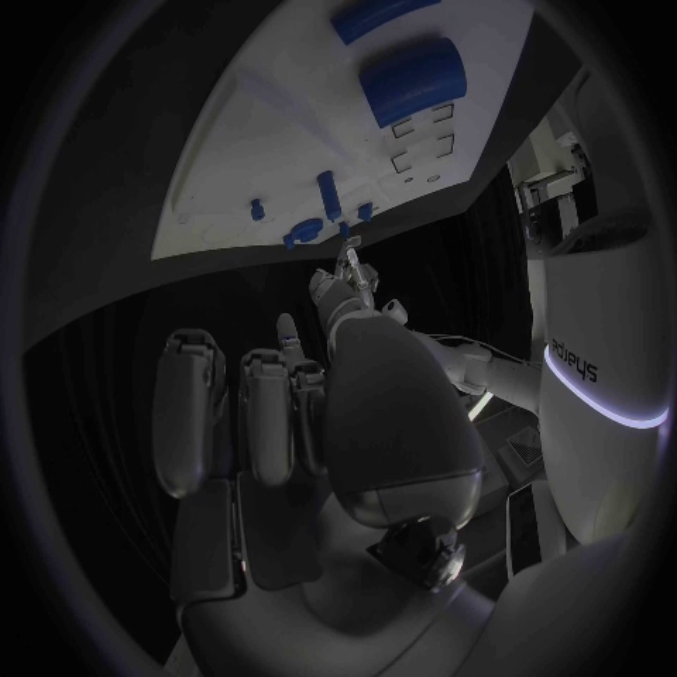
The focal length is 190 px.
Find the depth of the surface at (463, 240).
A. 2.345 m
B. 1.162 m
B.
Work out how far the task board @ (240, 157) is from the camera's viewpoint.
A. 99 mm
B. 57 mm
A.
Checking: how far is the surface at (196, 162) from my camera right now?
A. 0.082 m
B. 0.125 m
A.
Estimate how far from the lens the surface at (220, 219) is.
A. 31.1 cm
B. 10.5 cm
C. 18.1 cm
C.
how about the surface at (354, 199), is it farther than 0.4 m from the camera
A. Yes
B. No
B.
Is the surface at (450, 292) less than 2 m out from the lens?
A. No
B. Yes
B.
